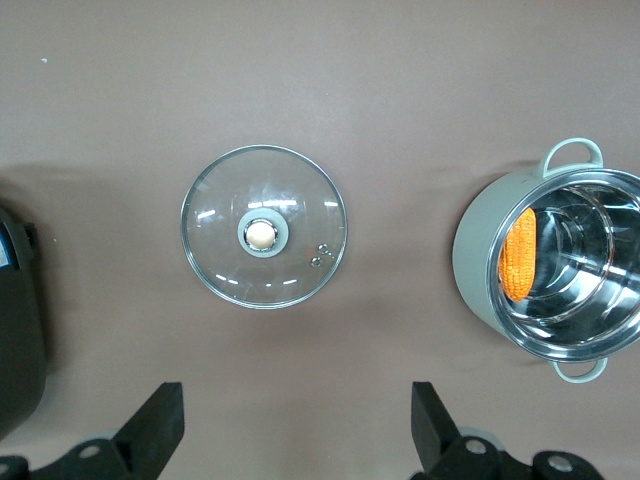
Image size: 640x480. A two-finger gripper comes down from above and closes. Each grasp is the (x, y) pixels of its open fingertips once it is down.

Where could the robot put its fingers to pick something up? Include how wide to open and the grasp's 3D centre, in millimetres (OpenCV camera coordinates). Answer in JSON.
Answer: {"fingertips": [[237, 218], [289, 245]], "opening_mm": 81, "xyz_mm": [-83, -17, 540]}

